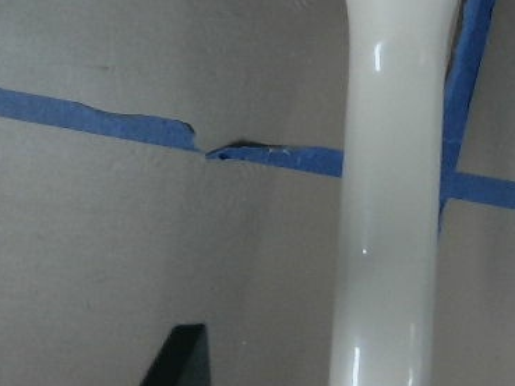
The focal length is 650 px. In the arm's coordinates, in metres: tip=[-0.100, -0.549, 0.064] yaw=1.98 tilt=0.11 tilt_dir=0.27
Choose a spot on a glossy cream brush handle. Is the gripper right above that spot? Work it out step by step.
Glossy cream brush handle: pixel (394, 114)
Where the gripper would land: (401, 335)
Gap right in the picture ≈ -0.001 m
Gap up in the picture ≈ 0.057 m
Picture right, in the arm's axes = (cos(yaw), sin(yaw)) = (cos(1.98), sin(1.98)) = (-0.398, 0.917)
Picture up, in the arm's axes = (-sin(yaw), cos(yaw)) = (-0.917, -0.398)
Move = gap right × picture right + gap up × picture up = -0.001 × (-0.398, 0.917) + 0.057 × (-0.917, -0.398) = (-0.052, -0.024) m
Goal = tip + move = (-0.100, -0.549) + (-0.052, -0.024) = (-0.152, -0.573) m
Distance to move = √((-0.052)² + (-0.024)²) = 0.057 m
Lined up (within 0.02 m)? 0.057 ≥ 0.02, so no
